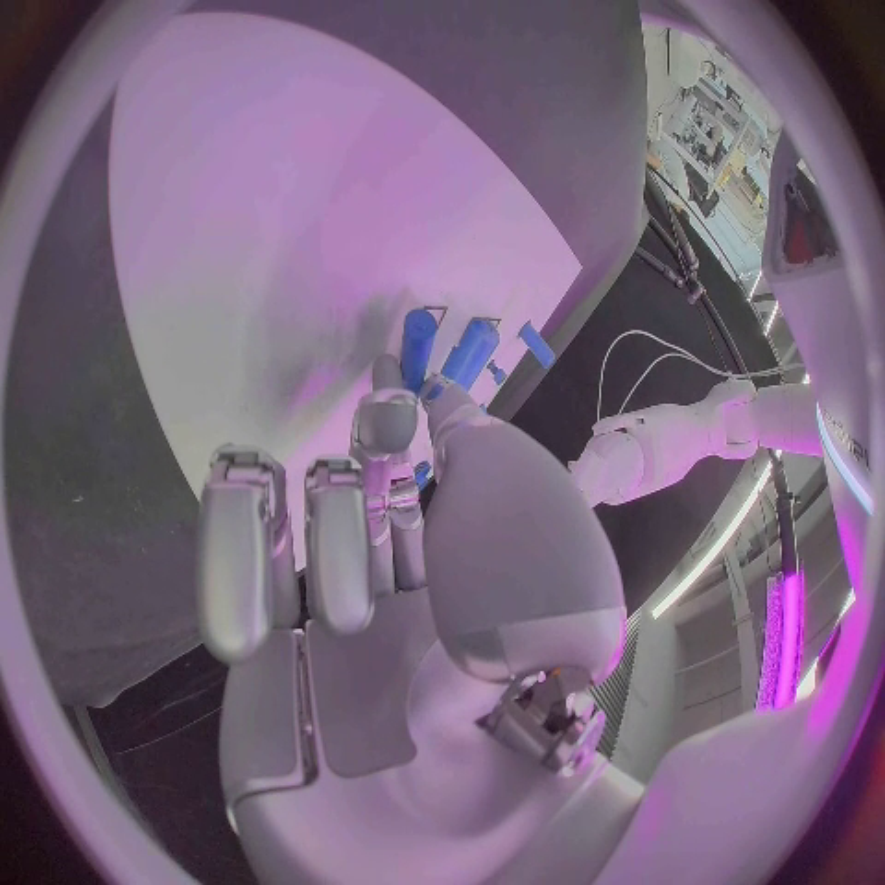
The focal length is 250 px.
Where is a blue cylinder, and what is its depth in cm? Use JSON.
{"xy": [469, 358], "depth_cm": 14.8}
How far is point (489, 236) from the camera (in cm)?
12.2
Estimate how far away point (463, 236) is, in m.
0.11
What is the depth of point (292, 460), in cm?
14.0
